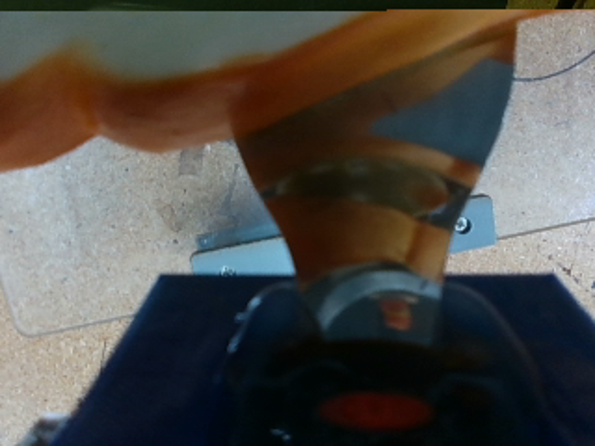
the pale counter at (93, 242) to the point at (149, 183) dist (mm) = 41
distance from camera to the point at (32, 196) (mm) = 275
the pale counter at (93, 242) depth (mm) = 285
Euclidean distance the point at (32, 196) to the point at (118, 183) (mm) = 40
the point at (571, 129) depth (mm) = 303
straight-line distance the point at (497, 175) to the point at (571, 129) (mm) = 45
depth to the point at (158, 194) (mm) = 283
